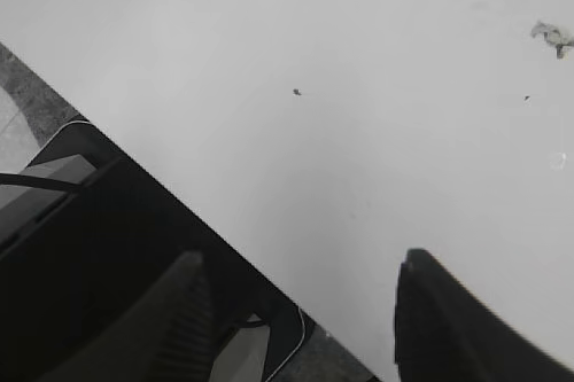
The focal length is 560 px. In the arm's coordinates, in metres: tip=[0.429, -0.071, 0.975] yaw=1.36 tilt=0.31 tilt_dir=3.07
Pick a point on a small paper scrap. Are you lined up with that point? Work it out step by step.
Small paper scrap: at (555, 37)
Going straight down, the gripper lands at: (306, 153)
Error right in the image ≈ 0.133 m
Error up in the image ≈ 0.063 m
Image right, in the arm's axes = (cos(yaw), sin(yaw)) = (cos(1.36), sin(1.36)) = (0.209, 0.978)
Image up, in the arm's axes = (-sin(yaw), cos(yaw)) = (-0.978, 0.209)
Move = error right * image right + error up * image up = 0.133 * (0.209, 0.978) + 0.063 * (-0.978, 0.209) = (-0.034, 0.143) m
New position = tip + move = (0.429, -0.071) + (-0.034, 0.143) = (0.395, 0.072) m
Length of the move = sqrt((-0.034)^2 + 0.143^2) = 0.147 m
Lined up (within 0.02 m)? 0.147 >= 0.02, so no
